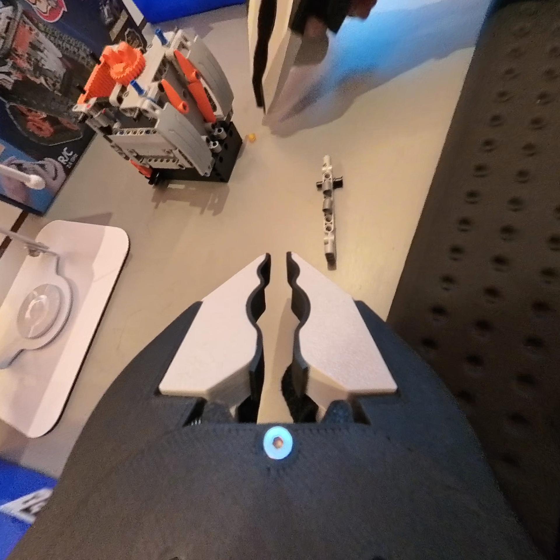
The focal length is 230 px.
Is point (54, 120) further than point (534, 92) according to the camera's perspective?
Yes

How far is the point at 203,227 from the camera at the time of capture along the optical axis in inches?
9.75

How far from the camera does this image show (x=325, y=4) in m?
0.179

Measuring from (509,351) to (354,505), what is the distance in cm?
15.0

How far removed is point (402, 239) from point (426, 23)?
0.779 ft

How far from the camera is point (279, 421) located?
6.93 inches

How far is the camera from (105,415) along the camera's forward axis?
0.058 meters

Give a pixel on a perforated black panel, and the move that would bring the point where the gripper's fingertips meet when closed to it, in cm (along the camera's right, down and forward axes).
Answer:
[491,242], offset (13.6, -0.9, 0.0)

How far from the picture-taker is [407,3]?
25.2cm

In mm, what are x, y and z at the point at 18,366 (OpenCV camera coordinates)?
(-291, 96, 261)

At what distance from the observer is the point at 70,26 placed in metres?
0.293

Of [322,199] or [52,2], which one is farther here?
[52,2]

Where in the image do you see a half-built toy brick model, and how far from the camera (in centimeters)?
(160, 112), 17.4 centimeters

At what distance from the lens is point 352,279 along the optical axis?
19.0 cm

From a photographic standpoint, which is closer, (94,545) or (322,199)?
(94,545)

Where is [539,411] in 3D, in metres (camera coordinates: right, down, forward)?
(0.136, 0.069, 0.123)

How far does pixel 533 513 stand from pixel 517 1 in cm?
36.0

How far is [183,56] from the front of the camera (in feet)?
0.591

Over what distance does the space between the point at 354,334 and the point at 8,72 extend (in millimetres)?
453
